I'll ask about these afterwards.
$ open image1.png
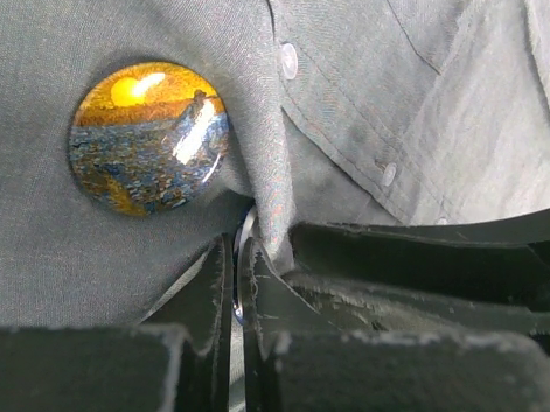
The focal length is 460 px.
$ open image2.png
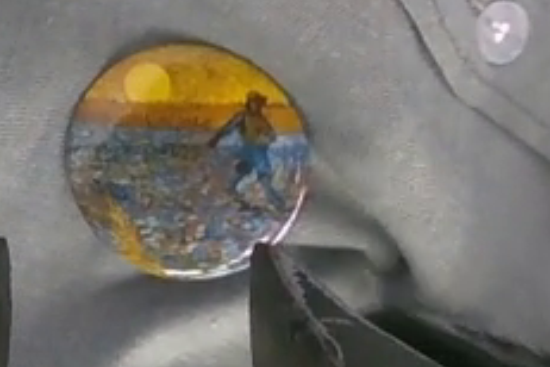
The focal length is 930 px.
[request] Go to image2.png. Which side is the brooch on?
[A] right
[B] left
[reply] [B] left
